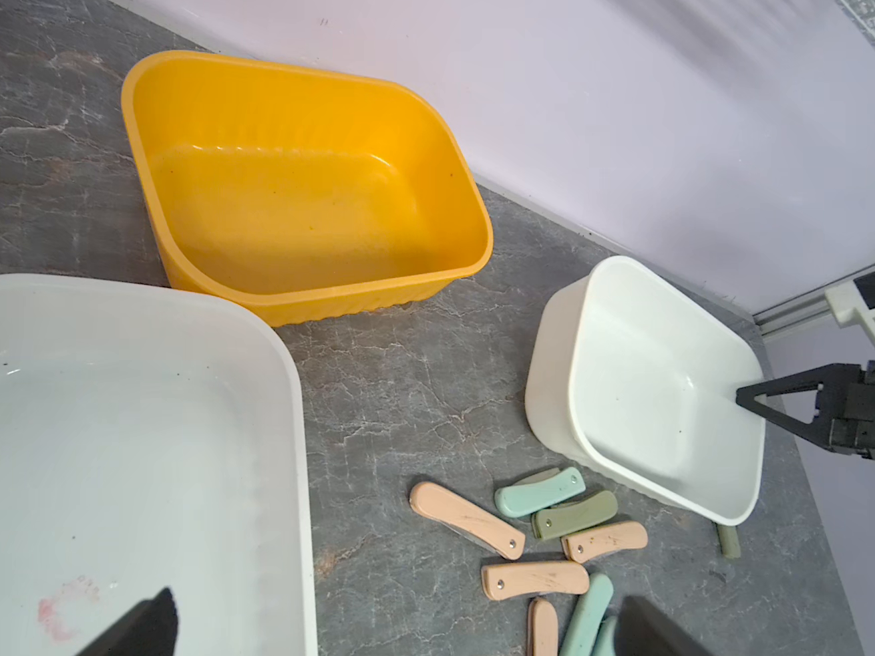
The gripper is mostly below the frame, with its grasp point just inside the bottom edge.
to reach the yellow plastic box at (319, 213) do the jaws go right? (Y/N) N
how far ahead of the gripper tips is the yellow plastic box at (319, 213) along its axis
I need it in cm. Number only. 31.7
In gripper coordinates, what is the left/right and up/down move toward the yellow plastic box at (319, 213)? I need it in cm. 4.9 left, 2.9 up
